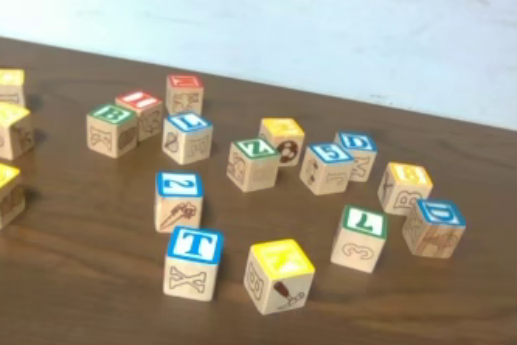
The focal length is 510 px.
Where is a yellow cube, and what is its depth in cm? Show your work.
Location: (278, 264)
Edges: (272, 240), (286, 309)
Size in pixels = √((286 − 272)² + (309 − 240)²) = 70 px
Actual size ≈ 4.1 cm
Distance from the camera = focal length × actual size ÷ size in pixels = 510 × 4.1 ÷ 70 = 29.9 cm
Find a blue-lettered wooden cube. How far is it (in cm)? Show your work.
Location: (191, 252)
Edges: (186, 298), (198, 229)
Size in pixels = √((198 − 186)² + (298 − 229)²) = 70 px
Actual size ≈ 4.1 cm
Distance from the camera = focal length × actual size ÷ size in pixels = 510 × 4.1 ÷ 70 = 29.9 cm
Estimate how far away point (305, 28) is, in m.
0.53
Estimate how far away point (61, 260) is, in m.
0.31
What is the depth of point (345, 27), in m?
0.53
